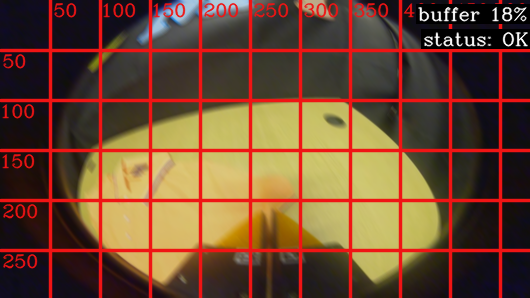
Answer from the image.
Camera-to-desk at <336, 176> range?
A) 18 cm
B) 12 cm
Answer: A) 18 cm
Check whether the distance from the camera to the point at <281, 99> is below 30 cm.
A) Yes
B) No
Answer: B) No
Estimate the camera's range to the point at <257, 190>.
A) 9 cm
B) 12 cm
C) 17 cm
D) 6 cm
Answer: C) 17 cm
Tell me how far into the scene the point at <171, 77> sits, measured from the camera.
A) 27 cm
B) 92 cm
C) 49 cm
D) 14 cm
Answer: A) 27 cm
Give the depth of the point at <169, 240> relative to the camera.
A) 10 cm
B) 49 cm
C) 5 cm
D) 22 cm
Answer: A) 10 cm
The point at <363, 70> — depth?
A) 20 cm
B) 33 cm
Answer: B) 33 cm
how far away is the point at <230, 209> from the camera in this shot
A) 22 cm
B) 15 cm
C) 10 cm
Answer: B) 15 cm
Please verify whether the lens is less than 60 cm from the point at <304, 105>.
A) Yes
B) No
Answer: A) Yes
